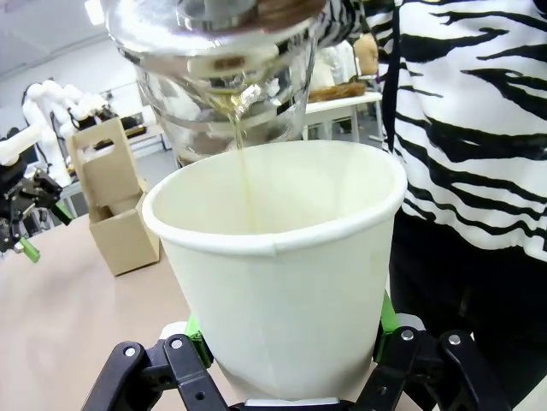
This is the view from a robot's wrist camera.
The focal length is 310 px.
* **the point at (x=20, y=307) depth estimate:** 392 mm
* **depth excess of the point at (x=88, y=314) over the point at (x=81, y=394):** 121 mm
* **the table seen at (x=61, y=300) depth value:** 400 mm
* **farther object (the point at (x=36, y=202) | the point at (x=95, y=15)):** the point at (x=95, y=15)
* **camera depth of the point at (x=67, y=175):** 1794 mm
* **Distance (the point at (x=67, y=175), the point at (x=20, y=307)):** 1754 mm
* **the point at (x=42, y=40) depth from viewpoint:** 3253 mm
